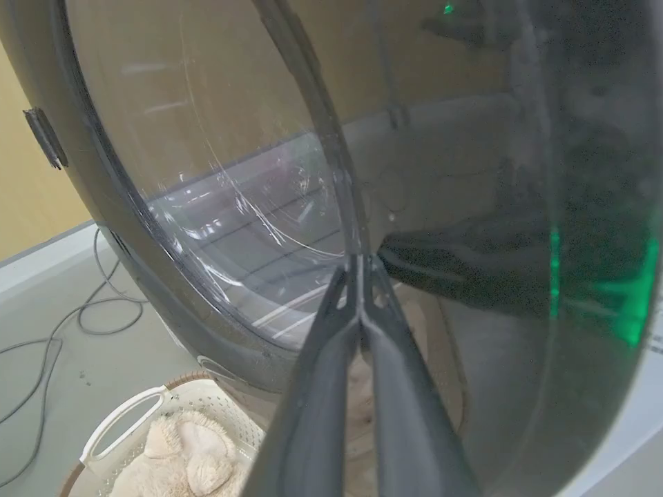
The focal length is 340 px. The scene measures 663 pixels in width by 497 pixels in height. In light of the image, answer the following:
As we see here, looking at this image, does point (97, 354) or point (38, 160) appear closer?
point (97, 354)

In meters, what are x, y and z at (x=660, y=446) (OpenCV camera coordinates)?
(0.522, 0.317, 0.474)

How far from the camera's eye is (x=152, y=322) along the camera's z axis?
0.777 metres

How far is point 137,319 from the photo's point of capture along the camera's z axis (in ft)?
2.587

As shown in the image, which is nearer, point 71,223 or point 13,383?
point 13,383

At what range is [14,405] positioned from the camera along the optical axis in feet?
2.105

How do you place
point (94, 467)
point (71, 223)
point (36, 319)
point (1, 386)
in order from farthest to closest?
point (71, 223) → point (36, 319) → point (1, 386) → point (94, 467)

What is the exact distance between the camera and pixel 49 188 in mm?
887

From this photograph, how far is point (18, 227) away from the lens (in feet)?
2.837

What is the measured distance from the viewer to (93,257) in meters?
0.995

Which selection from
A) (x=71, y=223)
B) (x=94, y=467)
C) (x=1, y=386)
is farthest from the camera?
(x=71, y=223)

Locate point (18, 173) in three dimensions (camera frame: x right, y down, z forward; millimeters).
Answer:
(-752, -181, 825)

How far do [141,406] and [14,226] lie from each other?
72.5 cm

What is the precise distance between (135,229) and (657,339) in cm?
39.2

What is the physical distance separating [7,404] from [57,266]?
437 mm

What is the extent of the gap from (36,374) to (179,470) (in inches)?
19.98

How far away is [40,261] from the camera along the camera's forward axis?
94.0 centimetres

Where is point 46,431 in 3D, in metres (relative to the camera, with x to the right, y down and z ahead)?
(-0.501, 0.322, 0.596)

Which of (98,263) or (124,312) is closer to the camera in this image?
(124,312)

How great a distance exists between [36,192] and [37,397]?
511mm

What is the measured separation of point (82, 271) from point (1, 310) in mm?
194

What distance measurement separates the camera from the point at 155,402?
1.527 ft

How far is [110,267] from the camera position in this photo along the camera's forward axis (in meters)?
0.949
